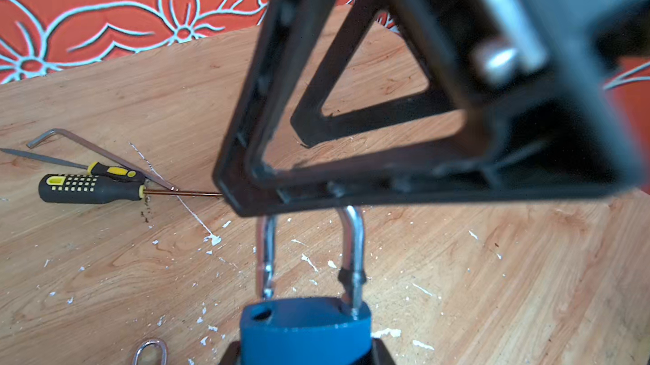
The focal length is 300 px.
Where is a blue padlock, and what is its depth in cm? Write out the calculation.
Position in the image: (306, 338)
Edges: (240, 326), (370, 322)
Size in the image = √((370 - 240)² + (326 - 322)²) = 130 px
Real size ≈ 3.6 cm
Distance from the camera = focal length × real size / size in the image = 300 × 3.6 / 130 = 8.3 cm
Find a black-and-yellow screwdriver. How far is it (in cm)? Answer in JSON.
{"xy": [61, 187], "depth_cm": 30.1}
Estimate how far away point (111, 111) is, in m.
0.41
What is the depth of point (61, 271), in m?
0.28
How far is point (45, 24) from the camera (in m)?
0.43
